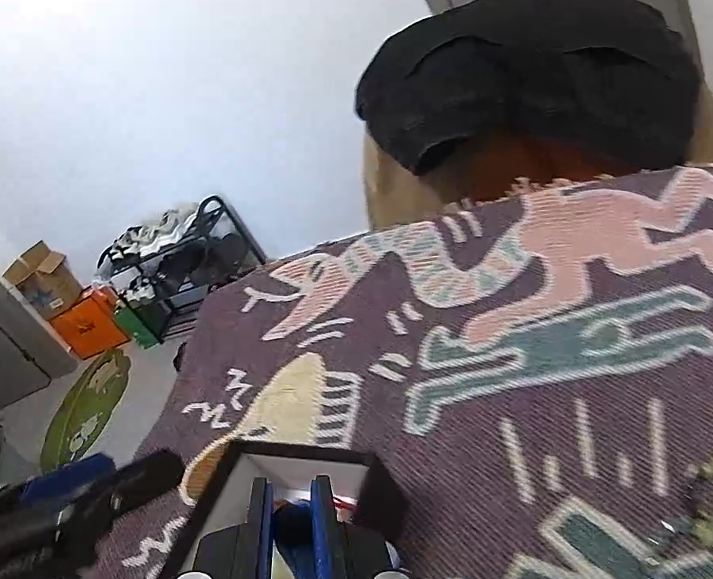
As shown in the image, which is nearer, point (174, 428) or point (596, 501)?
point (596, 501)

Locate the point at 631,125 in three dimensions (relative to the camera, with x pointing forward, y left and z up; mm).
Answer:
(500, -337, 209)

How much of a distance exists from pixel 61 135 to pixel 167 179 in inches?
21.35

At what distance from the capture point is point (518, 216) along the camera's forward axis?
1.382 feet

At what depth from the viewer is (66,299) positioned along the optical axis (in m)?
2.24

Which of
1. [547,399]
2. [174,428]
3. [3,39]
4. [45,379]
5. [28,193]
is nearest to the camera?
[547,399]

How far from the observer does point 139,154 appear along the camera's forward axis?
1.81 meters

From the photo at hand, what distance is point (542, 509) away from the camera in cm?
23.2

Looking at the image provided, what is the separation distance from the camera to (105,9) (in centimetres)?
141.3

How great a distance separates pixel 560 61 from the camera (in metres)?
0.53

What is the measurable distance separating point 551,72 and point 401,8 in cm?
106.4

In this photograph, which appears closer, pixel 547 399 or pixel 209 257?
pixel 547 399

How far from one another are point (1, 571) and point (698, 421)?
337mm

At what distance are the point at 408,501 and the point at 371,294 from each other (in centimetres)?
22.1

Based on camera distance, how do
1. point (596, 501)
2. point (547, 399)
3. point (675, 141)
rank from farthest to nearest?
point (675, 141)
point (547, 399)
point (596, 501)

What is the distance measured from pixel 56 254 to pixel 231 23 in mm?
1523

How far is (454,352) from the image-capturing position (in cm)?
35.2

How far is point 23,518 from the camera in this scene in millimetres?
118

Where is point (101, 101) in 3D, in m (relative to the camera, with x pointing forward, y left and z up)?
(1.659, 0.975, 0.799)

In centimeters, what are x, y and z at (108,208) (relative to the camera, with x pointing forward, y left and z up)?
(198.8, 110.1, 40.2)

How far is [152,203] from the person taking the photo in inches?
77.24

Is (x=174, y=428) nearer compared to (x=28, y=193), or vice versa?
(x=174, y=428)

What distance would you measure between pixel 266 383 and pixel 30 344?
106.07 inches
